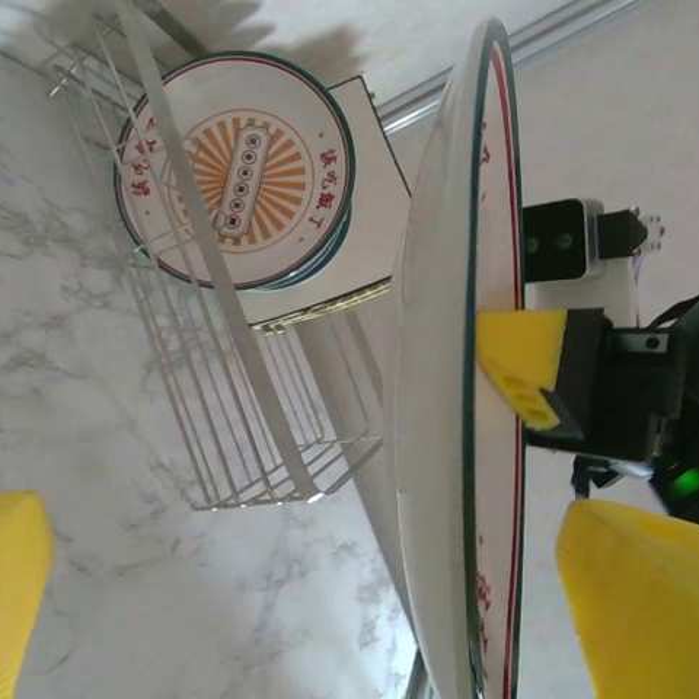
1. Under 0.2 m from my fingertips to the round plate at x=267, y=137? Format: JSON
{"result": false}
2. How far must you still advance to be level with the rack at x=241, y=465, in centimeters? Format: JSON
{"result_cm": 33.5}
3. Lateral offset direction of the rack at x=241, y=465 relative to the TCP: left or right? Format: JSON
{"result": "left"}
